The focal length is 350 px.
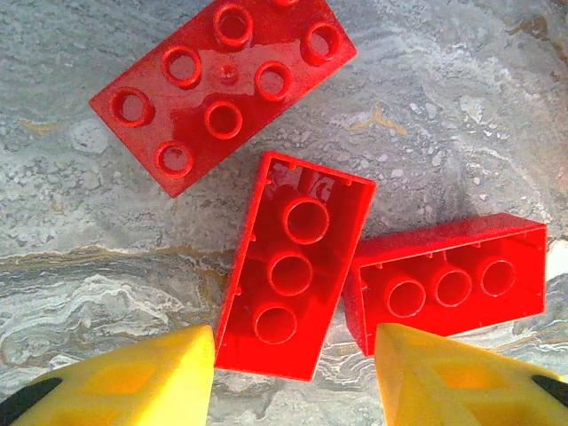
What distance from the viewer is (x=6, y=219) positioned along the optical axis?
0.10m

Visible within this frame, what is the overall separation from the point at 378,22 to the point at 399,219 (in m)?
0.07

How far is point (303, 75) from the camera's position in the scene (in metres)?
0.09

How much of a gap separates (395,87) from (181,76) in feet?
0.23

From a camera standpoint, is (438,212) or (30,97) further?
(438,212)

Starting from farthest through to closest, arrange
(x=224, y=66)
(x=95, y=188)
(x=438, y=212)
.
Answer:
(x=438, y=212)
(x=95, y=188)
(x=224, y=66)

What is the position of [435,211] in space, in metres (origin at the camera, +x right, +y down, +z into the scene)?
(0.054, -0.001, 0.127)

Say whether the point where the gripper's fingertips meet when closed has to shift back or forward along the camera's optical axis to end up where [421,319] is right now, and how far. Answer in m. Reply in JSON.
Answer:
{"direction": "forward", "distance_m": 0.021}

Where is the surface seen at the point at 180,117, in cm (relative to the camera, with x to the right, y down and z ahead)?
(-2.7, -2.4, 8.8)

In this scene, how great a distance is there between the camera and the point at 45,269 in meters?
0.11

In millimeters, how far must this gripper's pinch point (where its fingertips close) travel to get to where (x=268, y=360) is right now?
24

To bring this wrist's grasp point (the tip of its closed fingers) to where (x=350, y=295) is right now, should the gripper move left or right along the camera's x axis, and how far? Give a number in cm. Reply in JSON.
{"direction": "right", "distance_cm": 1.9}

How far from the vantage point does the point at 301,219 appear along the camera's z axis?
0.342 ft

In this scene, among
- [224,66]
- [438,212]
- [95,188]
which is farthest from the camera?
[438,212]

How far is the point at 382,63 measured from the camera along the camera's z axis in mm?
113

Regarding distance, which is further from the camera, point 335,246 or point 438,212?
point 438,212

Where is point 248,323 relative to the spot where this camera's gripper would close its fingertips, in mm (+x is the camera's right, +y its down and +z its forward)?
(-14, -1, 16)

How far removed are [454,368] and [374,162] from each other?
70 mm

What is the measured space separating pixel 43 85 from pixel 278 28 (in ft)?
0.23

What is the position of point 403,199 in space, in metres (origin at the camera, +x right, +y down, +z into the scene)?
(0.041, -0.005, 0.124)

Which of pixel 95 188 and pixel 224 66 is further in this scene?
pixel 95 188

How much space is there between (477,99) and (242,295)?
0.10 metres

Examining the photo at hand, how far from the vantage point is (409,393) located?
0.07 m

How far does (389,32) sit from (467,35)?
28 mm

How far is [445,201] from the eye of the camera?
0.13 m

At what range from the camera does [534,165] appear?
13.0 cm

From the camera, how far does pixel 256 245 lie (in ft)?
0.35
